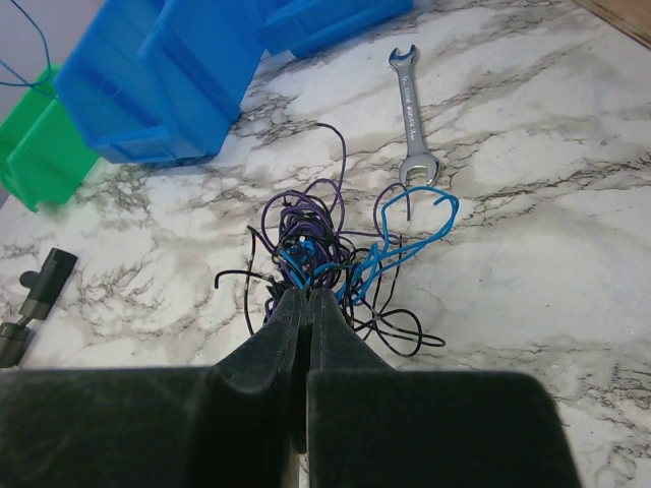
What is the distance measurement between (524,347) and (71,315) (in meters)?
0.412

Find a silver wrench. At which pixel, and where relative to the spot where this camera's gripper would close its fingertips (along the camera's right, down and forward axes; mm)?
[409, 110], offset (69, -125, 161)

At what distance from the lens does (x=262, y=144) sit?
14.94 inches

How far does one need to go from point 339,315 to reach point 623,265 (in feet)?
0.573

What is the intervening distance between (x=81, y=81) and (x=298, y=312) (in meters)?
0.425

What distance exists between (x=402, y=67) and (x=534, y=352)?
0.811 ft

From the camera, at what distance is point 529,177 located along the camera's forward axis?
9.69 inches

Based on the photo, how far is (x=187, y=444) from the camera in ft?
0.104

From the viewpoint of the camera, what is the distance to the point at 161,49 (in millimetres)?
329

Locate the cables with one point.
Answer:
(328, 242)

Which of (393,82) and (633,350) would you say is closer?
(633,350)

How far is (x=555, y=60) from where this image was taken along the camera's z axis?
0.896 feet

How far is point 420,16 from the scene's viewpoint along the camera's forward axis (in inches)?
14.05

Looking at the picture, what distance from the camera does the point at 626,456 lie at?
172 mm

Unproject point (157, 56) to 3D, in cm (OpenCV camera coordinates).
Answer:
(-14.1, -15.7, 32.6)

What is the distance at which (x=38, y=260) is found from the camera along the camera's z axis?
482mm

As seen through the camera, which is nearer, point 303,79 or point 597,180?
point 597,180

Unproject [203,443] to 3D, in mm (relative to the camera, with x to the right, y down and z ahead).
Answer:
(-11, 18, 35)

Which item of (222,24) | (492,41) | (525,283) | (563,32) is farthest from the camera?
(222,24)
